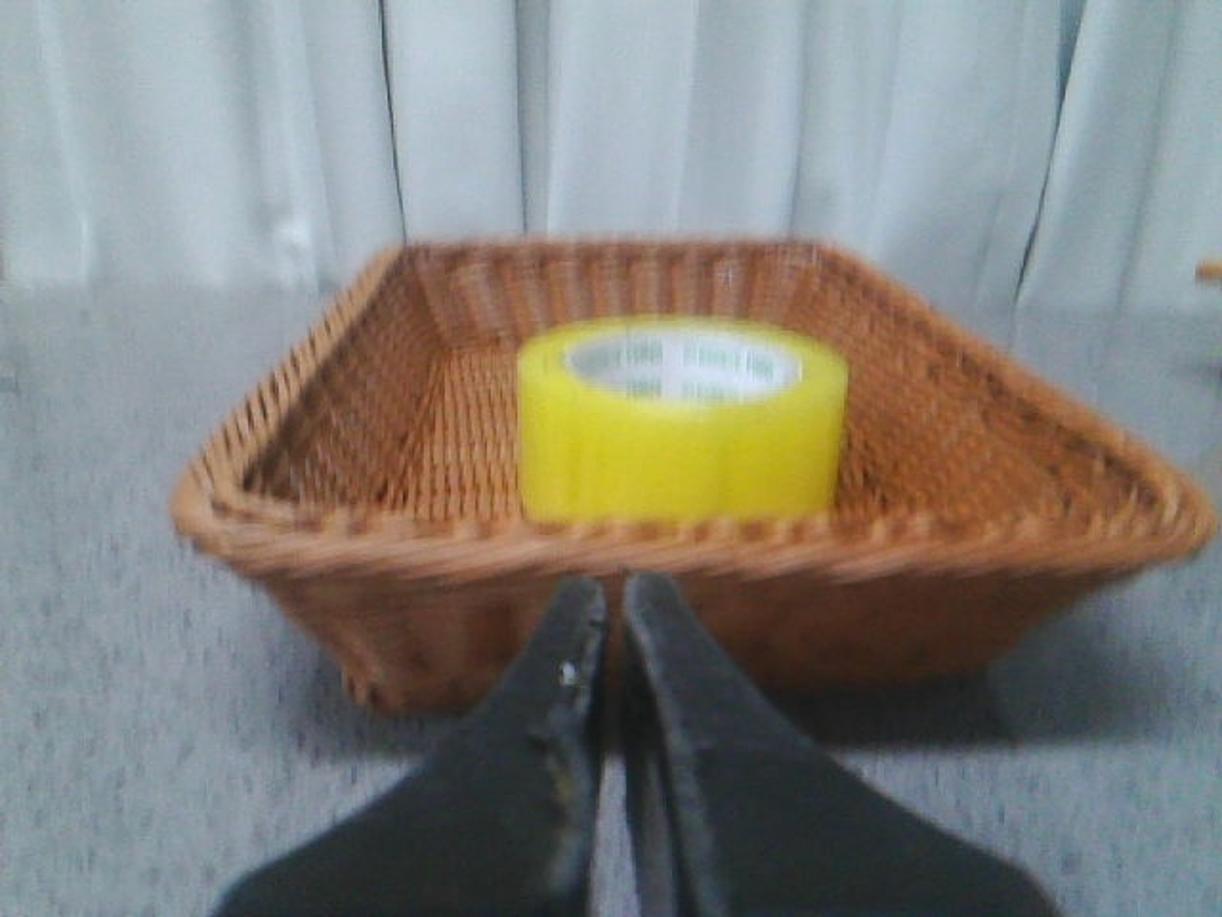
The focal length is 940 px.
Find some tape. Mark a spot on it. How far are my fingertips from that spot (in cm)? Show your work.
Where the fingertips would meet: at (608, 688), depth ~ 11.6 cm
Tape: at (652, 419), depth ~ 27.5 cm
Ahead = object depth - fingertip depth = 27.5 - 11.6 = 15.9 cm
Right of the fingertips ~ 1.2 cm
Down from the fingertips ~ -3.3 cm
Distance = sqrt(ahead**2 + right**2 + down**2) = sqrt(15.9**2 + 1.2**2 + (-3.3)**2) = 16.3 cm
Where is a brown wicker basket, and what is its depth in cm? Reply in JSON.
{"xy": [354, 488], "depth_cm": 29.9}
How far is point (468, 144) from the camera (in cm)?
61.7
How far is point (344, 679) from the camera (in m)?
0.242
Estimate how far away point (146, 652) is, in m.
0.263
